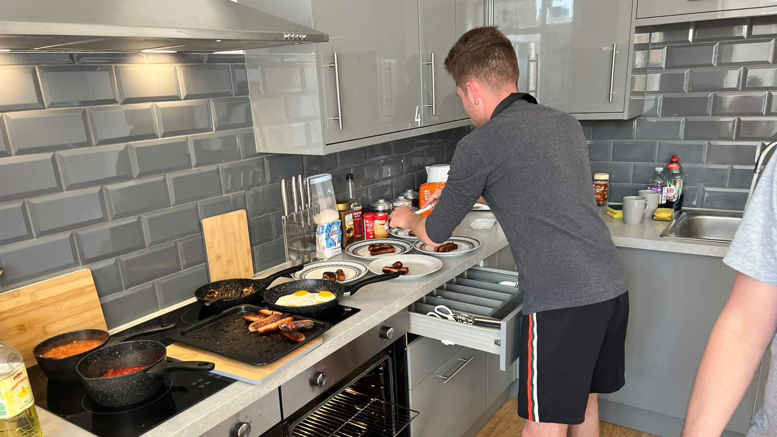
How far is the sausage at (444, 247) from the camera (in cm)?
208.4
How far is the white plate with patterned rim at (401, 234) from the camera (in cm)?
237.1
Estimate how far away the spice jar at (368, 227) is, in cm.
232.2
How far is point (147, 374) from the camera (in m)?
1.146
